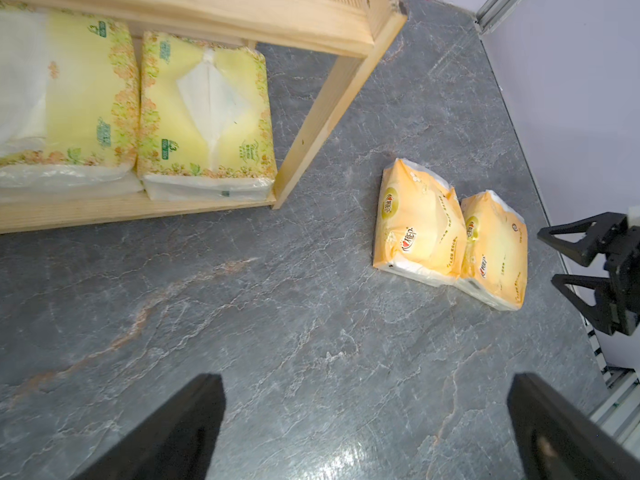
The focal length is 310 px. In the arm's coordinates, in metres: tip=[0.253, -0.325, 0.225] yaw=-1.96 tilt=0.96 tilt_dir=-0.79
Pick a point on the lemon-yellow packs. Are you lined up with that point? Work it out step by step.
Lemon-yellow packs: at (204, 108)
Going straight down, the gripper lands at: (244, 365)
Error right in the image ≈ -0.066 m
Error up in the image ≈ 0.175 m
Image right, in the arm's axes = (cos(yaw), sin(yaw)) = (cos(-1.96), sin(-1.96)) = (-0.379, -0.925)
Image up, in the arm's axes = (-sin(yaw), cos(yaw)) = (0.925, -0.379)
Move = error right × image right + error up × image up = -0.066 × (-0.379, -0.925) + 0.175 × (0.925, -0.379) = (0.187, -0.005) m
Target = tip + move = (0.253, -0.325) + (0.187, -0.005) = (0.440, -0.330) m
Distance to move = √(0.187² + (-0.005)²) = 0.187 m
Lined up (within 0.02 m)? 0.187 ≥ 0.02, so no
